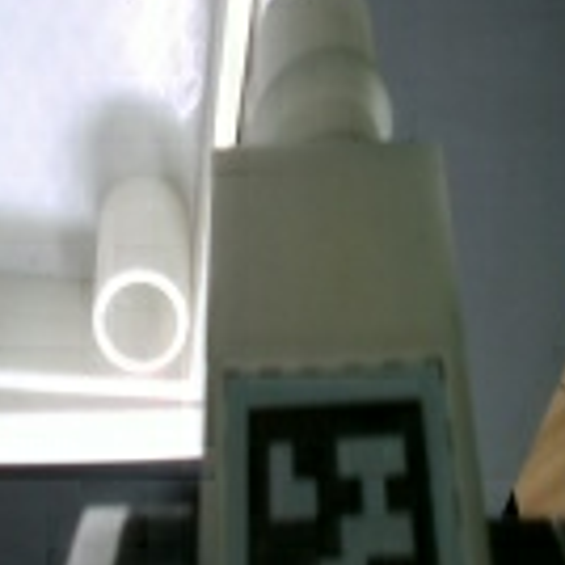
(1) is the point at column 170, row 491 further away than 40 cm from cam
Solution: no
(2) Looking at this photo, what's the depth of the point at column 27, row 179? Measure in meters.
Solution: 0.242 m
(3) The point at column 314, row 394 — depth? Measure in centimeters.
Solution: 7.7 cm
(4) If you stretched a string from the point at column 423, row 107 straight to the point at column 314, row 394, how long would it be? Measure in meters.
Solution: 0.182 m
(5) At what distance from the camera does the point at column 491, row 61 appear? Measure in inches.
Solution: 9.4 in
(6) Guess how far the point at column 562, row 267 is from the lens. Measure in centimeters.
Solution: 29.7 cm
